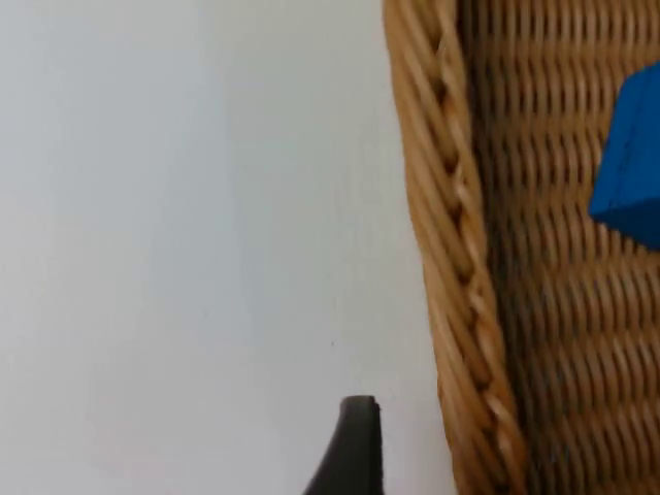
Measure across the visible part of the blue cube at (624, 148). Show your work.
Physical size ≈ 5.4 cm
Edges: (624, 81), (624, 234)
Apparent size = 234 − 81 = 153 px
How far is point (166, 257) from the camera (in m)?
0.193
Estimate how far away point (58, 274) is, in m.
0.184
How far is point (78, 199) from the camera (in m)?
0.186
